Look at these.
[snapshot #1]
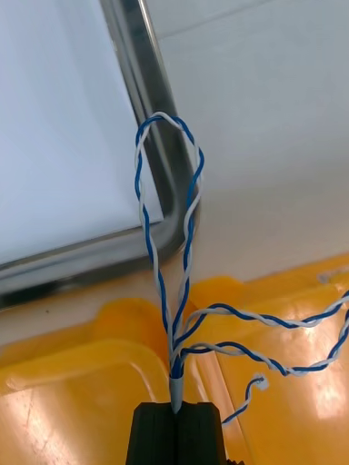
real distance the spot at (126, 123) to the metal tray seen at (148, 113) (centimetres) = 2.2
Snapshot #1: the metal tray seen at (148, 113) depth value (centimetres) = 20.0
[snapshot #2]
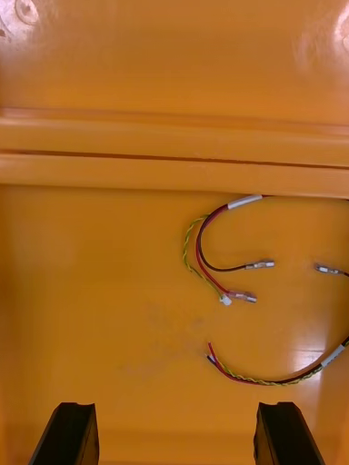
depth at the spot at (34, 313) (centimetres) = 27.6
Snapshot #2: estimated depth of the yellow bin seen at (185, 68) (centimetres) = 22.1
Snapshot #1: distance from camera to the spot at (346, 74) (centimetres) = 21.0
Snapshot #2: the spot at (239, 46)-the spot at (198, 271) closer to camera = spot at (239, 46)
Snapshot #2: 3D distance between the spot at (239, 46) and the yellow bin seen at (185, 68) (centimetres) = 3.5
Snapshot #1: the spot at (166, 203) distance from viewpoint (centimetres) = 22.4
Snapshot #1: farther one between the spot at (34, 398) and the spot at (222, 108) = spot at (34, 398)
